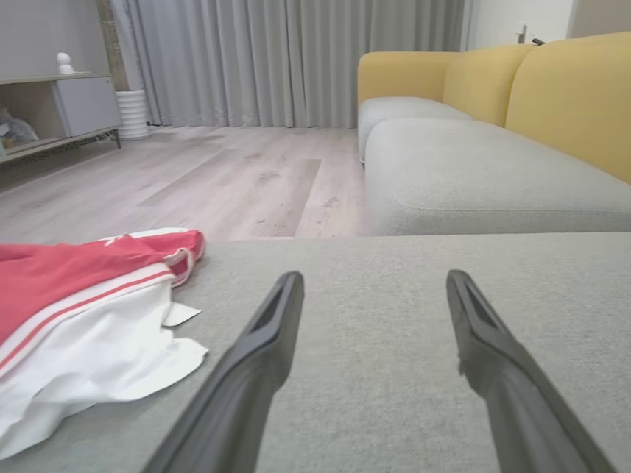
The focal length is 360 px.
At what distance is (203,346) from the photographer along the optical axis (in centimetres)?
25.9

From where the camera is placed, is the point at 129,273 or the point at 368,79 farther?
the point at 368,79

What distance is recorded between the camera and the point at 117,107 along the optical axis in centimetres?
271.5

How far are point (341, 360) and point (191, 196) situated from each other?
1.690m

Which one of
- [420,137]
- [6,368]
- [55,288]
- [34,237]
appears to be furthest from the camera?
[34,237]

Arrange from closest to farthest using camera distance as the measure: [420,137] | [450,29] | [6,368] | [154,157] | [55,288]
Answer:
[6,368] → [55,288] → [420,137] → [154,157] → [450,29]

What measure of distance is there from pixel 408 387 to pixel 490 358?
0.153 m

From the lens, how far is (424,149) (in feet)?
2.993

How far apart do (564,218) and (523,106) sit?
0.960 m

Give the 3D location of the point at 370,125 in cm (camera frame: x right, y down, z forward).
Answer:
(27.8, -55.6, 180.8)

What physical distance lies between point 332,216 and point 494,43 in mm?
1944

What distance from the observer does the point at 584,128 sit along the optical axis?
920mm

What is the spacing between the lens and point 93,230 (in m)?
1.452

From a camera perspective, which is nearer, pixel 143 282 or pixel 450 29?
pixel 143 282

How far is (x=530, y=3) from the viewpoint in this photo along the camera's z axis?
6.088 feet

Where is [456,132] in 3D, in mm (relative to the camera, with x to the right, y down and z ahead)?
(448, -335, 1106)

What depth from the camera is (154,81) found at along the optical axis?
3.621 metres

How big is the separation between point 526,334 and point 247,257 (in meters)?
0.273

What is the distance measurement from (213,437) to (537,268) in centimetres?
34.0

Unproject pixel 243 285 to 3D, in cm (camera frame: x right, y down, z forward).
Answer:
(-6.3, 4.4, 33.2)

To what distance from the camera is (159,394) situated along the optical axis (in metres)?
0.224

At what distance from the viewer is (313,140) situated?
3.014m

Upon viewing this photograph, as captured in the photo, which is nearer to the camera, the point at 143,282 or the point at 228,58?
the point at 143,282
